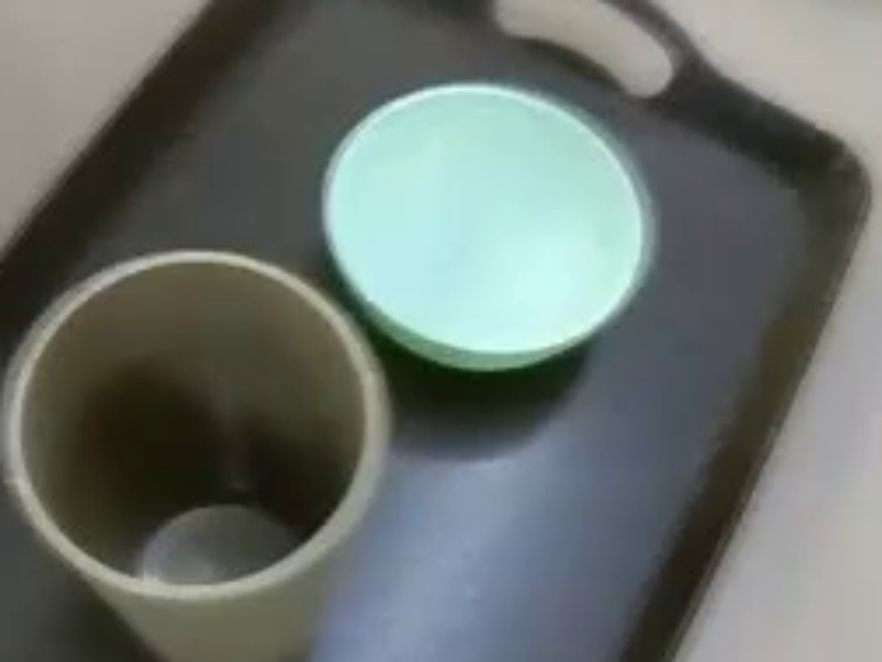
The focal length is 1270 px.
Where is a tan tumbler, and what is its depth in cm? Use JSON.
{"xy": [197, 401], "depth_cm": 37.6}
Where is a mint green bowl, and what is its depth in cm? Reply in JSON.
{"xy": [484, 208], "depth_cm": 45.4}
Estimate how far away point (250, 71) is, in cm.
54.0
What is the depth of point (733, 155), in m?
0.521
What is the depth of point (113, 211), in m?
0.508
